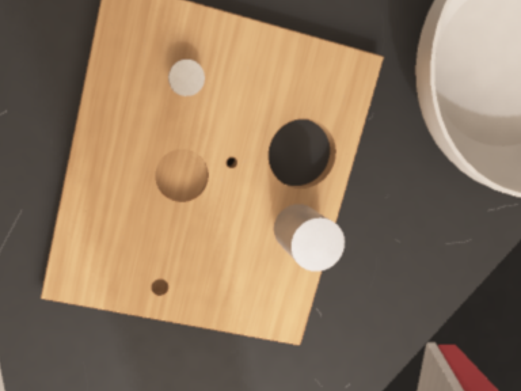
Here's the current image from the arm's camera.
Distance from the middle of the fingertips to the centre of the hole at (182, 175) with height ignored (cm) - 1.9 centimetres
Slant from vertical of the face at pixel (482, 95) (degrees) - 90°
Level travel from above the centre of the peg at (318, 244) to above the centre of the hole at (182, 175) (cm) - 6.7 centimetres
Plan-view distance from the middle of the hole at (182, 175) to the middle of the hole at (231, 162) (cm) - 2.6 centimetres
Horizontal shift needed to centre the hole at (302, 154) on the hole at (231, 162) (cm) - 3.7 centimetres
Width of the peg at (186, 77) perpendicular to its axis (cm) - 1.7 centimetres
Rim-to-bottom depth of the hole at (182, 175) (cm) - 0.7 centimetres
